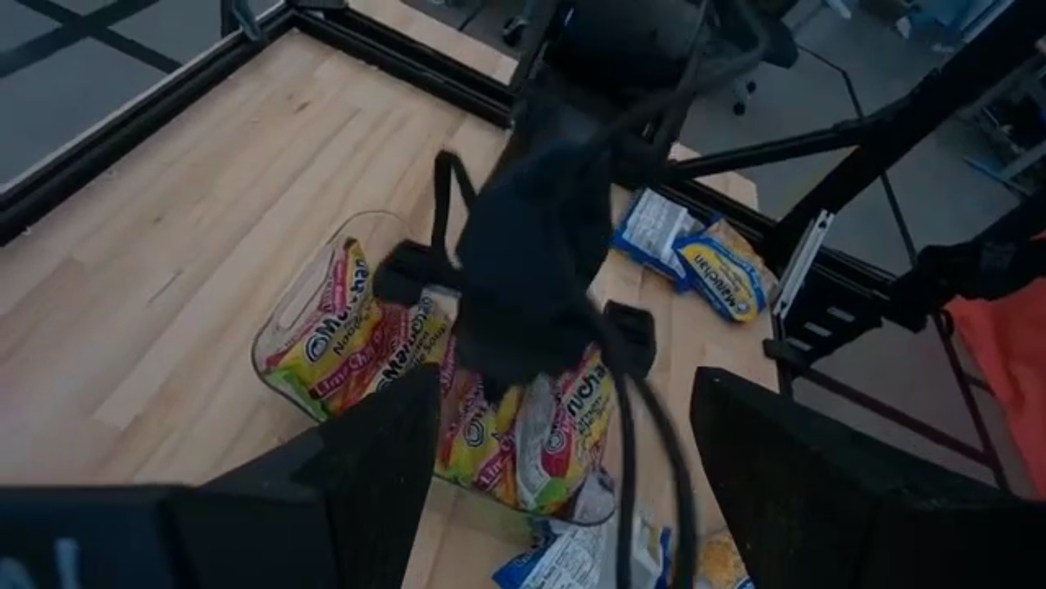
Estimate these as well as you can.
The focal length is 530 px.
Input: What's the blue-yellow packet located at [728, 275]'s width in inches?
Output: 5.1
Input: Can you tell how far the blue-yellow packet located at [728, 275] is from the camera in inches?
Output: 26.1
